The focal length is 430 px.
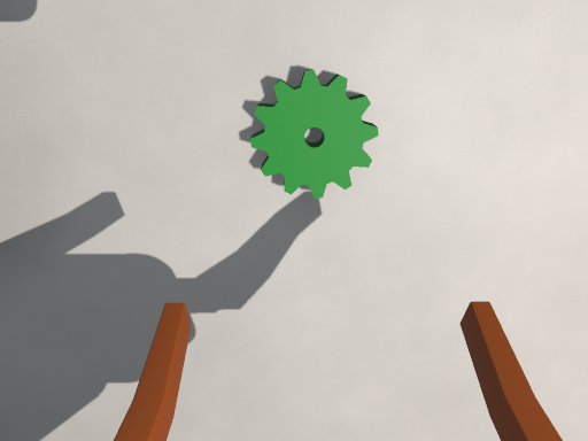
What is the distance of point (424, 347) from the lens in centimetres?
24.0

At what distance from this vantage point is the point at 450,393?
0.251 m

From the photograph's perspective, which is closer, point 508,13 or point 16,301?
point 508,13

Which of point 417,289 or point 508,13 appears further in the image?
point 417,289

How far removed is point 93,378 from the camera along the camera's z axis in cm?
24.5

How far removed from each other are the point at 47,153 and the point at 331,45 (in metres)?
0.137

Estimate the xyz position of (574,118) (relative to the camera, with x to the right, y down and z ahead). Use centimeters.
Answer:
(12.7, -4.6, 19.6)

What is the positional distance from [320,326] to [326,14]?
0.153 metres

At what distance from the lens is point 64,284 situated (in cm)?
22.3

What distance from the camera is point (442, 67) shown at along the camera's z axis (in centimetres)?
18.8

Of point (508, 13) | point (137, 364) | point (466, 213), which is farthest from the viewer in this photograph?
point (137, 364)

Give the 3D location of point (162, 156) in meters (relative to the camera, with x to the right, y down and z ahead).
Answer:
(-0.061, -0.030, 0.200)

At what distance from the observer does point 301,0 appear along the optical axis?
7.01 inches

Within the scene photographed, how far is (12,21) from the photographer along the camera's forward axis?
0.179m

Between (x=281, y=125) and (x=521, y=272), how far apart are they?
0.146m

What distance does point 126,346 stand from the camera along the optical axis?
0.778 ft

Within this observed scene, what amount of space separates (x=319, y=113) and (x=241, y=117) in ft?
0.120
